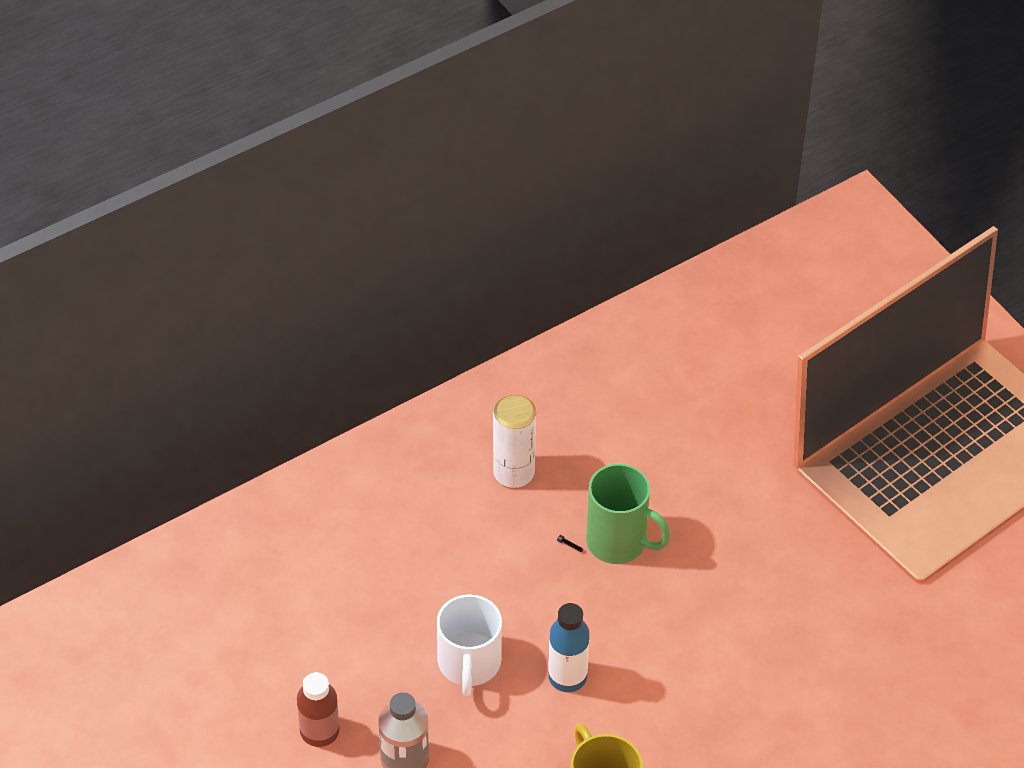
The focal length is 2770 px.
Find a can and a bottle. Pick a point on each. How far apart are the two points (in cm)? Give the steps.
Can: pixel (514, 441), depth ≈ 346.8 cm
Bottle: pixel (568, 649), depth ≈ 328.8 cm
Difference in the image plane ≈ 25.1 cm
Depth difference = 346.8 - 328.8 = 18.0 cm
Total distance = sqrt(difference in the image plane^2 + depth difference^2) = sqrt(25.1^2 + 18.0^2) = 30.9 cm
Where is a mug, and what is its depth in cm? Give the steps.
Pixel: (620, 515)
Edge pixels: (601, 468), (636, 557)
Apparent size = sqrt((636 - 601)^2 + (557 - 468)^2) = 96 px
Actual size ≈ 12.3 cm
Distance from the camera = focal length * actual size / apparent size = 2770 * 12.3 / 96 = 354.9 cm
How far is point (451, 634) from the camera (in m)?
3.400
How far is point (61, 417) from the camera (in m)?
3.494
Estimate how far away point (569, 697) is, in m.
3.359
